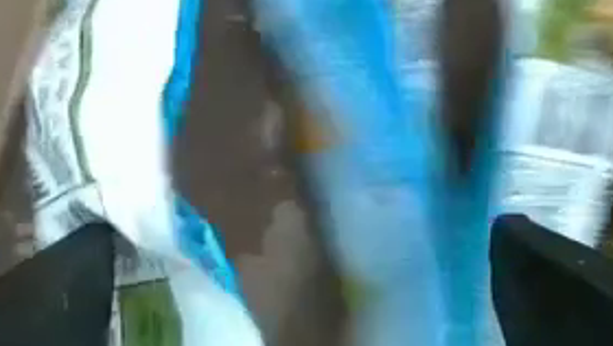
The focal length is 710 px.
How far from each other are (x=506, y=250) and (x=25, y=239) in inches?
4.03

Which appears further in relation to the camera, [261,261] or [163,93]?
[261,261]

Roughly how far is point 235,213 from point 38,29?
5.9 centimetres

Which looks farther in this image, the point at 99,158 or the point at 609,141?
the point at 609,141

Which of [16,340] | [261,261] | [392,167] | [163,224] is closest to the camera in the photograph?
[16,340]

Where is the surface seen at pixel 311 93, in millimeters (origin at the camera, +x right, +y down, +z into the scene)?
(1, -16, 141)

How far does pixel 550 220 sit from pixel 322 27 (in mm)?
57

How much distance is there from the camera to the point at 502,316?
0.108m

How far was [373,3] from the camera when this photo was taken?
0.137m

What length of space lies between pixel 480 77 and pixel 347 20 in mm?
44

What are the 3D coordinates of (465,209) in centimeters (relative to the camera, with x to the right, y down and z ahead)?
(3.1, 0.7, 14.4)

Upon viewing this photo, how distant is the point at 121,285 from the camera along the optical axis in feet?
0.344

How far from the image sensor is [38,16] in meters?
0.146

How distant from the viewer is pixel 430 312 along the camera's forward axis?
13.7 centimetres

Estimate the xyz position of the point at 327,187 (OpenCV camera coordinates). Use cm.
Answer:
(0.4, 0.3, 14.3)

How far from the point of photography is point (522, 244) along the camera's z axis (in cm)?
10.0

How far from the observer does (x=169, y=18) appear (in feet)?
0.362

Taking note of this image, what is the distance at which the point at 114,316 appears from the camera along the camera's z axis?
4.16 inches

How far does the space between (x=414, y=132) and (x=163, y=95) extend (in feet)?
0.173

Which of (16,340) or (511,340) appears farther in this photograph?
(511,340)

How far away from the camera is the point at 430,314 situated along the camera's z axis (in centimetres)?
13.7

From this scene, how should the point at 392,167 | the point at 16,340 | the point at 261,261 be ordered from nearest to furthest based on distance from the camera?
the point at 16,340, the point at 392,167, the point at 261,261

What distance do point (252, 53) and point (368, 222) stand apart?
0.149 ft
